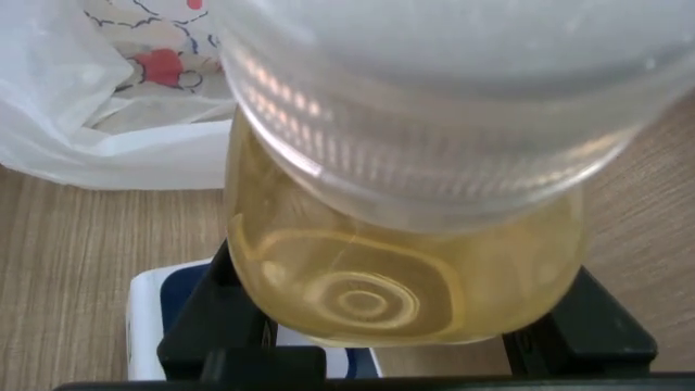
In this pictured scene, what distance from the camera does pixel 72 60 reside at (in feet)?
0.783

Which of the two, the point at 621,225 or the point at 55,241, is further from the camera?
the point at 621,225

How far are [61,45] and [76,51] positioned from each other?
0.038 ft

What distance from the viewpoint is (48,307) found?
0.598ft

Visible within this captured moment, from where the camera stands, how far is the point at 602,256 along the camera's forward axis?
12.24 inches

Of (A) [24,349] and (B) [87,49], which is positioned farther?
(B) [87,49]

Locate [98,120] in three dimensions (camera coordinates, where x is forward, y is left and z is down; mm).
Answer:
(259, 184, -55)

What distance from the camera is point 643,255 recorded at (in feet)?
0.945

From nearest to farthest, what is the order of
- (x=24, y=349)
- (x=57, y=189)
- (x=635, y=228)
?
(x=24, y=349), (x=57, y=189), (x=635, y=228)

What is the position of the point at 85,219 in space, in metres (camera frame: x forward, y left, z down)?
(0.215, 0.160, 0.016)

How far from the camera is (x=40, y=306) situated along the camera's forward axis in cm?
18.1

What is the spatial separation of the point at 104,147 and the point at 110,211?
6.3 centimetres

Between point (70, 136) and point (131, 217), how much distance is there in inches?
2.67

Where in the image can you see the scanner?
(178, 325)

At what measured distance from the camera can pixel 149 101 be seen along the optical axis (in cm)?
29.0

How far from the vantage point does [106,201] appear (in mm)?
227

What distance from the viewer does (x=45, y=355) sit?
0.171 metres

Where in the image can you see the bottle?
[402, 250]
